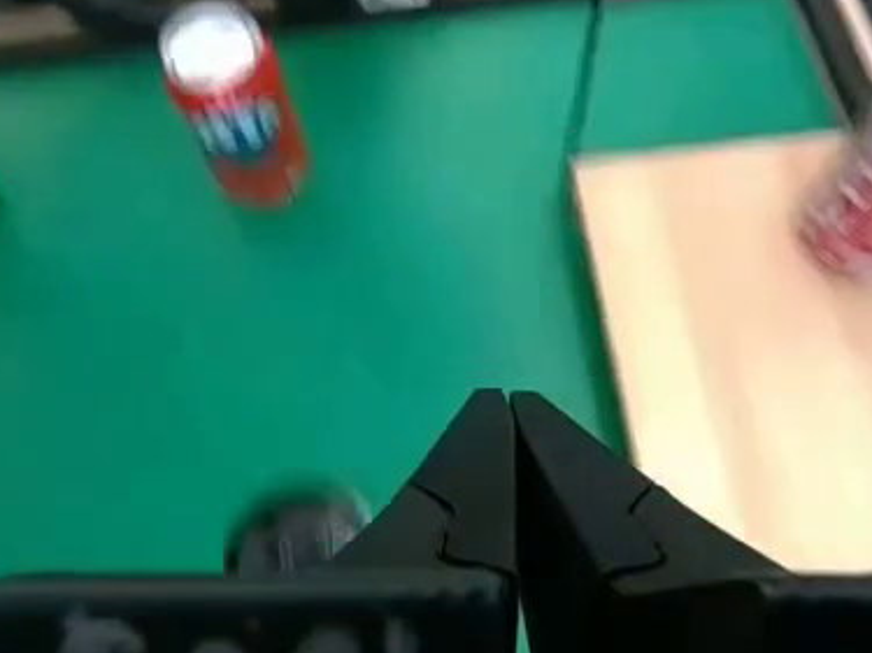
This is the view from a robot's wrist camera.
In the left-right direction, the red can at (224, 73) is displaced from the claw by 4.9 inches left.
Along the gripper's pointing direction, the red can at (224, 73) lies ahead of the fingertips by 12.8 inches.
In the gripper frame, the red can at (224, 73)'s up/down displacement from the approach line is 1.0 inches up.
